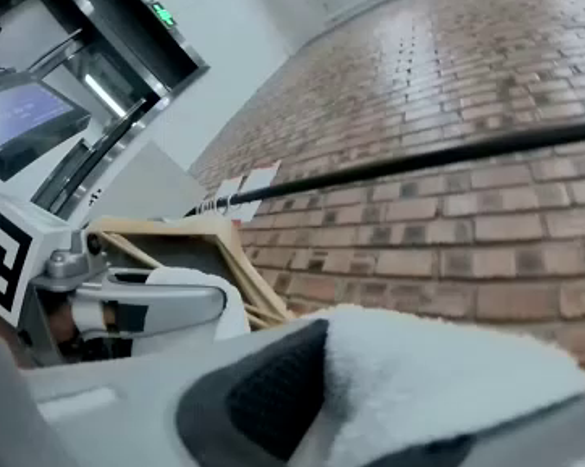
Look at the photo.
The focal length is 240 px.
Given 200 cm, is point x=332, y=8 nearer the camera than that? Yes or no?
No
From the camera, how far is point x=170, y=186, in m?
Approximately 1.213 m.
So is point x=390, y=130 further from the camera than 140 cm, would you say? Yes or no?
No
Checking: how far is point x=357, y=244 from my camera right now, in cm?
That's 51.4 cm.
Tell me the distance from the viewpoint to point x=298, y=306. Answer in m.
It's 0.526 m away.
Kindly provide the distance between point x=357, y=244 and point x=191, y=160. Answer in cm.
It comes to 209.5 cm.
